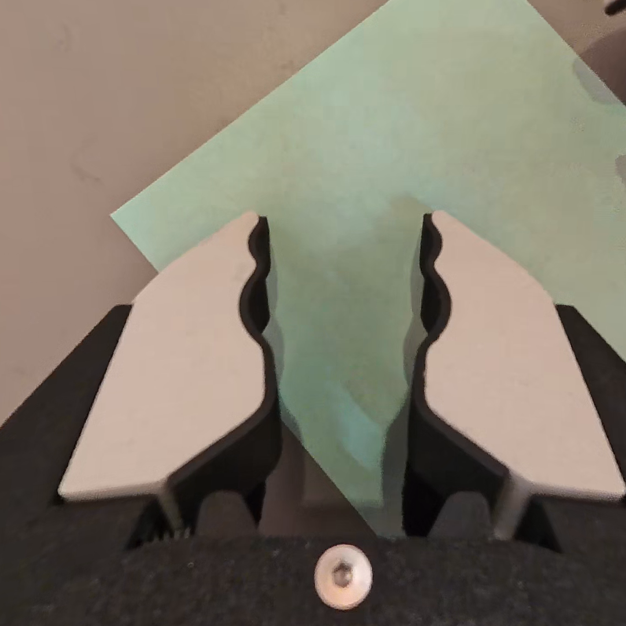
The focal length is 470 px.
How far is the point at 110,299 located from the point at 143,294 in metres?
0.056

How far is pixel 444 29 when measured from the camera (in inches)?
5.65

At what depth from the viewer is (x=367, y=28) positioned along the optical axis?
0.472 feet

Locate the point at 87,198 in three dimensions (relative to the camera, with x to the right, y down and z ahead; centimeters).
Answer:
(-6.9, -3.7, 14.6)

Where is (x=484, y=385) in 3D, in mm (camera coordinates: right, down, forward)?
(28, 11, 75)

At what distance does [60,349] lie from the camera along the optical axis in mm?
147

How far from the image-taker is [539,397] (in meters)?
0.073

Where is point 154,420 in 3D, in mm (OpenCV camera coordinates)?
(-23, 15, 75)

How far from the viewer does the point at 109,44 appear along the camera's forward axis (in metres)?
0.146

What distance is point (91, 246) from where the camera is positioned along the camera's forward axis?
5.76 inches

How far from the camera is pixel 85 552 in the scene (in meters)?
0.061

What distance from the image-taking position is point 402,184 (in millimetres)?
144

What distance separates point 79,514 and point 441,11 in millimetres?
167

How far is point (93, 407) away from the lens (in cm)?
7.7
